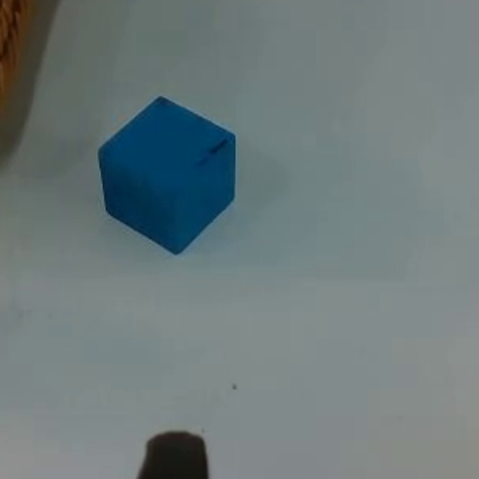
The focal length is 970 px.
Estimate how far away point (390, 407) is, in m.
0.433
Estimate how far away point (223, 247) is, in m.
0.497
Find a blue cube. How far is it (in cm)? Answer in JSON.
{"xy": [167, 165], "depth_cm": 46.8}
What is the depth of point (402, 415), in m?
0.430
